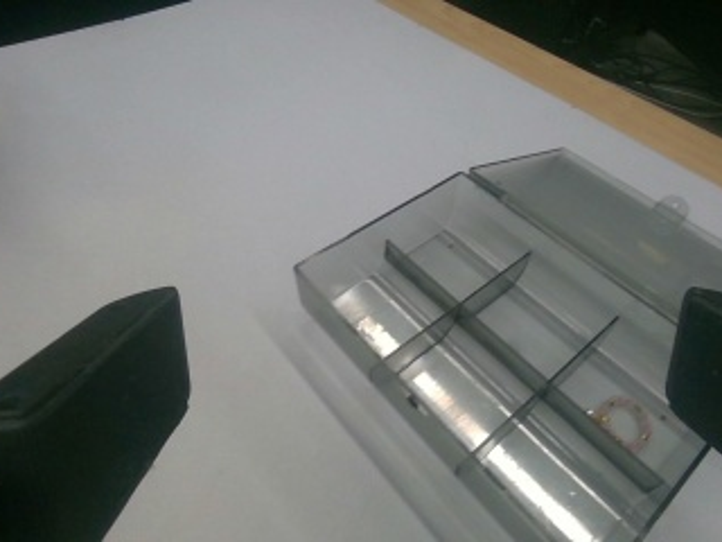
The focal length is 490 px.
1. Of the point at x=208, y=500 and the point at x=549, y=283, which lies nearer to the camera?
point at x=208, y=500
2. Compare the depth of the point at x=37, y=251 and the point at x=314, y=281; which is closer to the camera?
point at x=314, y=281
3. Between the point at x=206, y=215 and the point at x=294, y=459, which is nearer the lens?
point at x=294, y=459
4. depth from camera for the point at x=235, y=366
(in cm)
26.2
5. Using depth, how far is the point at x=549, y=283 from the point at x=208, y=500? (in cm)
21.0
